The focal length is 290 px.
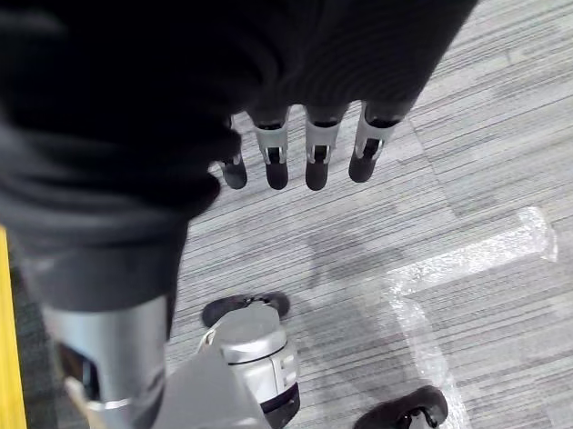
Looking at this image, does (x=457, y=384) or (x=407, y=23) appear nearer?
(x=407, y=23)

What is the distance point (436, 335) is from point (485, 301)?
0.359 feet

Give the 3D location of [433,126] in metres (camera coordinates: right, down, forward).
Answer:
(0.299, -0.178, 0.615)

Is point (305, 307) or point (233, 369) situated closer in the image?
point (233, 369)

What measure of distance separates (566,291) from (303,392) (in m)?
0.515

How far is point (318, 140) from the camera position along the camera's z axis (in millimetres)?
162

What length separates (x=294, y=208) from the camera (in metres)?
0.631

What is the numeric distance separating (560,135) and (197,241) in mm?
761

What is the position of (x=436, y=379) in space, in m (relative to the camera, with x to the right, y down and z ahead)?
(0.277, 0.307, 0.533)

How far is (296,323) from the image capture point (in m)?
0.586

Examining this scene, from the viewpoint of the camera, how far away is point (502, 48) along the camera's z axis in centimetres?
62.1

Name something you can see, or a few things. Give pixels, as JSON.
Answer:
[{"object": "grey floor", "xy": [487, 160]}]

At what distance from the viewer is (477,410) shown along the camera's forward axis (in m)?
0.514

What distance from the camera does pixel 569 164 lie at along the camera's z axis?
0.562 m

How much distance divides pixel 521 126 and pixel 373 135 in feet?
2.004

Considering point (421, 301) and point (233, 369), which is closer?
point (233, 369)

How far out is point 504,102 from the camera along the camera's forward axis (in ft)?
1.974

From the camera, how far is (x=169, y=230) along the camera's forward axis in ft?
0.197
